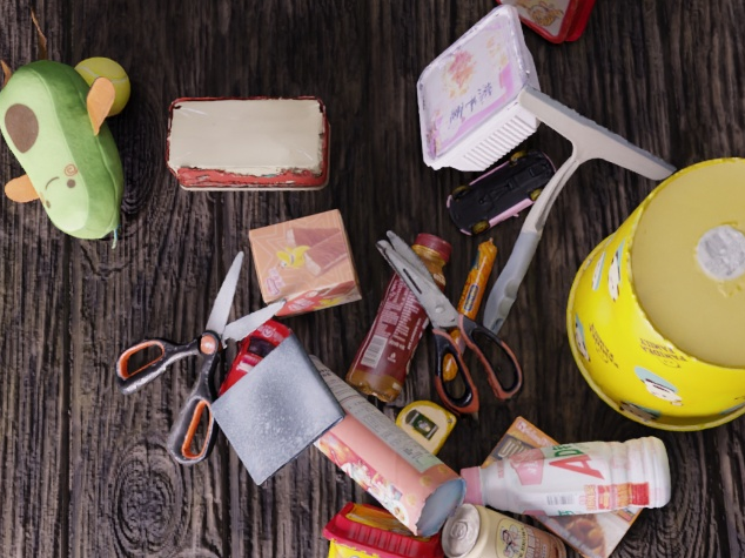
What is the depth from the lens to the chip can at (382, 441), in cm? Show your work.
Opposite edges: (311, 357), (463, 482)
Actual size across the line of sight ≈ 19.1 cm
Apparent size = √((463 - 311)² + (482 - 357)²) = 197 px
Focal length ≈ 1080 px
Distance from the camera = focal length · actual size / apparent size = 1080 · 19.1 / 197 = 104.7 cm
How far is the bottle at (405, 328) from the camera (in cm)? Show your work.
Opposite edges: (440, 237), (367, 396)
Actual size across the line of sight ≈ 18.0 cm
Apparent size = √((440 - 367)² + (396 - 237)²) = 175 px
Distance from the camera = focal length · actual size / apparent size = 1080 · 18.0 / 175 = 111.1 cm
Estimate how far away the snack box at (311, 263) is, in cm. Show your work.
Opposite edges: (257, 277), (351, 253)
Actual size across the line of sight ≈ 10.1 cm
Apparent size = √((351 - 257)² + (277 - 253)²) = 97 px
Distance from the camera = focal length · actual size / apparent size = 1080 · 10.1 / 97 = 112.5 cm
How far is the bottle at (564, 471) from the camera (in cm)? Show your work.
Opposite edges: (465, 490), (670, 472)
Actual size across the line of sight ≈ 19.9 cm
Apparent size = √((670 - 465)² + (490 - 472)²) = 206 px
Distance from the camera = focal length · actual size / apparent size = 1080 · 19.9 / 206 = 104.3 cm
